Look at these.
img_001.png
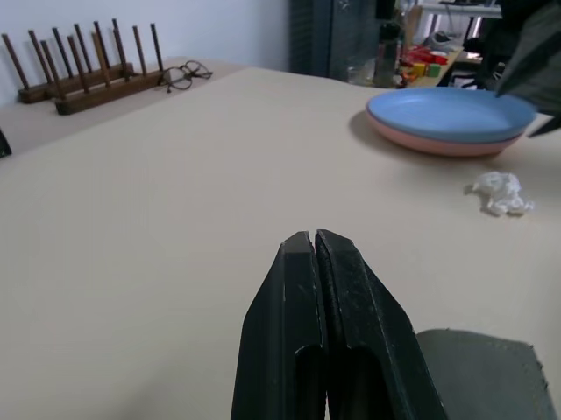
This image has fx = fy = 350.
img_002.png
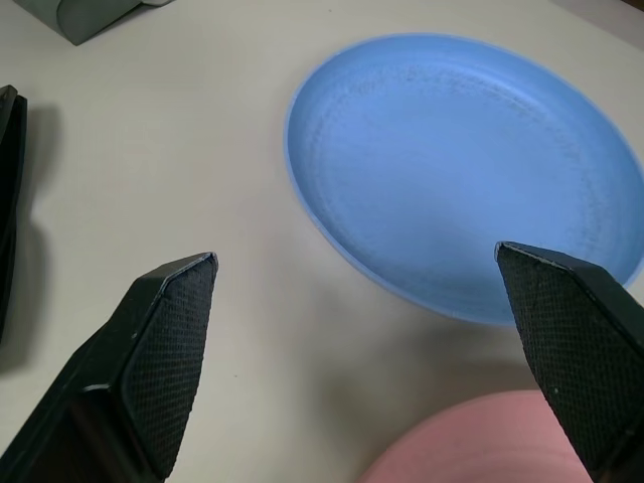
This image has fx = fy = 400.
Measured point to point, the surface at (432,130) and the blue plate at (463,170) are 3.5 cm apart.
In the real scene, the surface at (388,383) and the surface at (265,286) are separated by 7.0 cm, point to point.
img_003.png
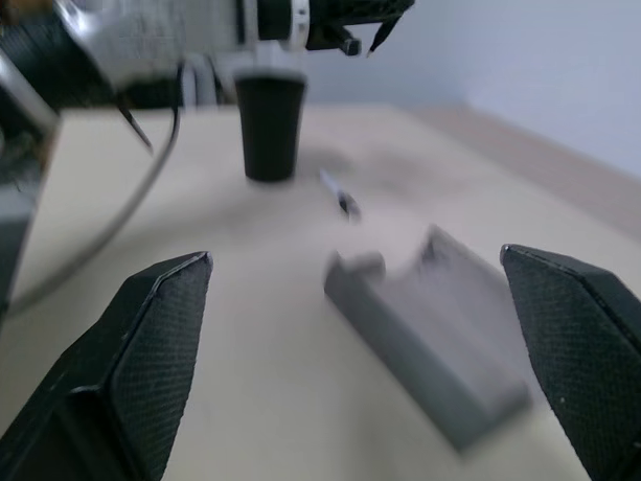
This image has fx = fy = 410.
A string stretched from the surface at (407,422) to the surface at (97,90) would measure 29.1 cm.
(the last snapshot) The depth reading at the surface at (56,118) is 27.4 cm.
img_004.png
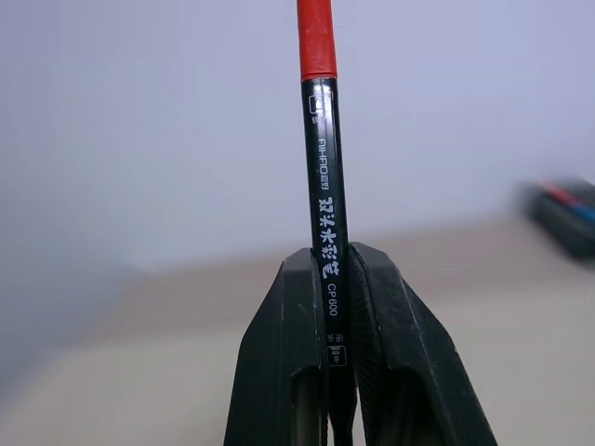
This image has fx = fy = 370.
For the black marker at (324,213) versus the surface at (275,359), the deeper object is the black marker at (324,213).
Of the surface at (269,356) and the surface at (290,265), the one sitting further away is the surface at (290,265).
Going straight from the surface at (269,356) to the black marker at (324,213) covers 4.1 cm.
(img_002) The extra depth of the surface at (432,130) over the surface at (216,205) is 4.6 cm.
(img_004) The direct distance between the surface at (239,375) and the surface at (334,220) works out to 4.4 cm.
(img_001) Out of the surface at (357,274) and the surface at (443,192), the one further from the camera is the surface at (443,192).
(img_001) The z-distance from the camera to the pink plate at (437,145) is 35.2 cm.
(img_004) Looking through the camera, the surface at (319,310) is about 7.0 cm away.
